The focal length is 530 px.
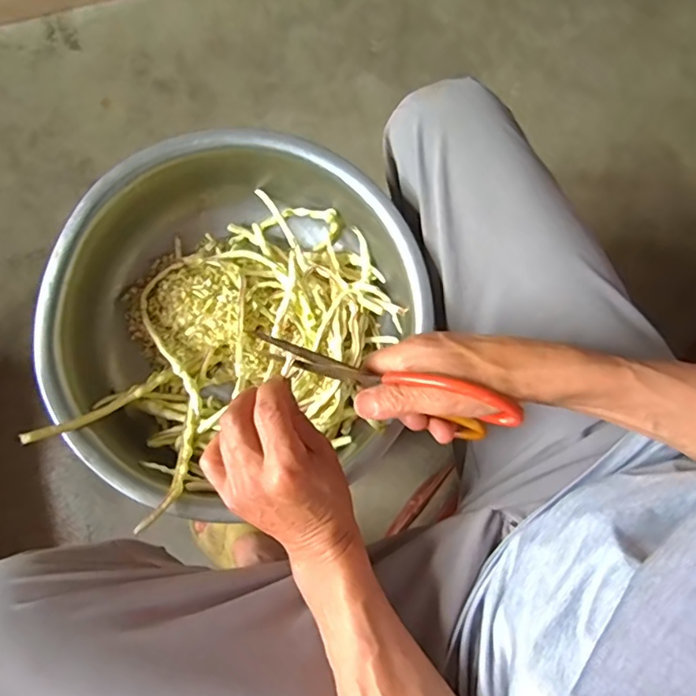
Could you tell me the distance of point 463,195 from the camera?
1.512 feet

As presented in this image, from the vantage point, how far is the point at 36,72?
102.6 centimetres

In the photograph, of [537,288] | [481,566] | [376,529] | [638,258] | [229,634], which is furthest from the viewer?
[638,258]

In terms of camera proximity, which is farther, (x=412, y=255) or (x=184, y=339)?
(x=184, y=339)

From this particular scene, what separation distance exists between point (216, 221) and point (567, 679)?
0.493 meters

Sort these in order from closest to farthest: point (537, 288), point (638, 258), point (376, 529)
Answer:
point (537, 288) < point (376, 529) < point (638, 258)

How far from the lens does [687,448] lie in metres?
0.372

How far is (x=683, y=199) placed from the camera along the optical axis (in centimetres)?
93.6

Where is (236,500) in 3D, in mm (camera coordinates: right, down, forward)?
(-77, 106, 366)

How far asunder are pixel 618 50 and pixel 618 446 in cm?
93.0

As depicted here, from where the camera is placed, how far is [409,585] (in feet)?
1.411

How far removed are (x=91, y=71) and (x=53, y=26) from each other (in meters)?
0.126

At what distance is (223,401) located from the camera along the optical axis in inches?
21.92

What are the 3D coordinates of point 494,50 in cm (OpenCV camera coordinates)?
(27.2, -55.3, 101.9)

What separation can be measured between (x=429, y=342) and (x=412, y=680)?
0.224 metres

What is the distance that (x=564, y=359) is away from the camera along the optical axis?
34.7 cm

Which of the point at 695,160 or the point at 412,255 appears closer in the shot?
the point at 412,255

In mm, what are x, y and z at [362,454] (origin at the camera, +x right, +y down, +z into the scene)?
(13, 93, 466)

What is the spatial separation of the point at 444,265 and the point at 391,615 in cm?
29.0

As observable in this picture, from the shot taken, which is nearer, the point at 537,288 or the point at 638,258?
the point at 537,288

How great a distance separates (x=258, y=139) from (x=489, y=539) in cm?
39.9

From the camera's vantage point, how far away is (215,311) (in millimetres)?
533

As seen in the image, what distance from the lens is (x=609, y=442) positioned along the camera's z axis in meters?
0.424
